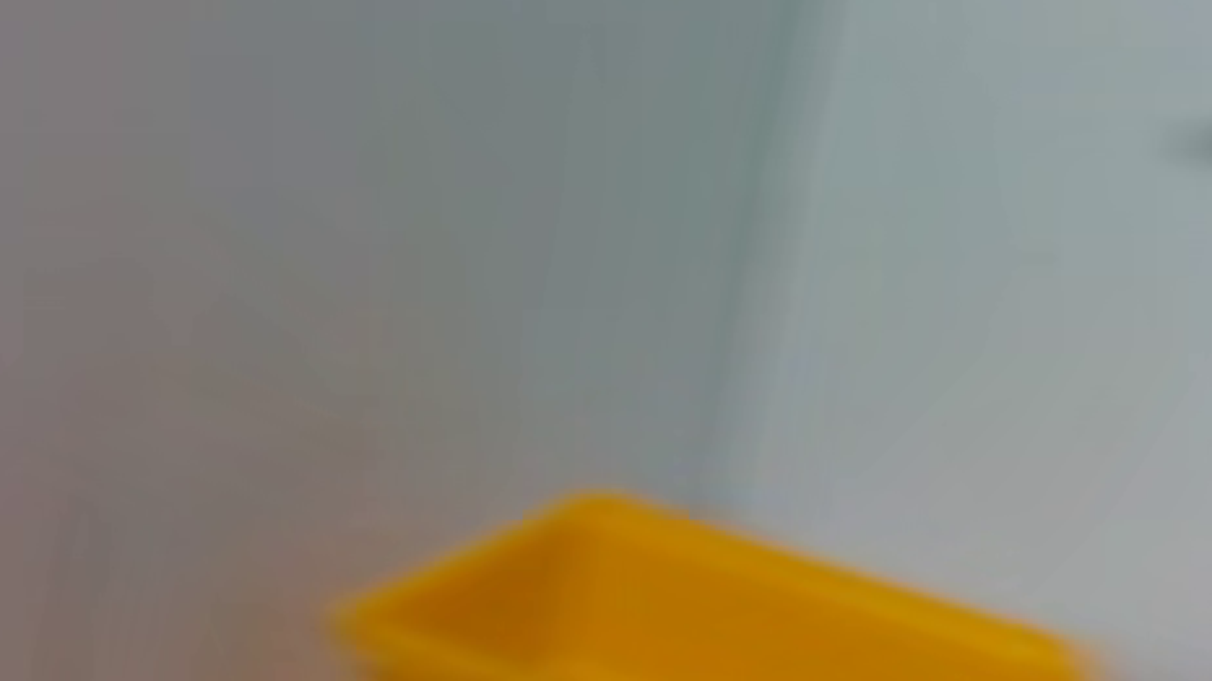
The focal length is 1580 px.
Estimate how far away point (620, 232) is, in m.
0.682
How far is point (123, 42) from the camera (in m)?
0.413
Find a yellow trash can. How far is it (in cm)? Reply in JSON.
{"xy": [713, 640], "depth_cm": 53.1}
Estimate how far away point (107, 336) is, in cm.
43.1
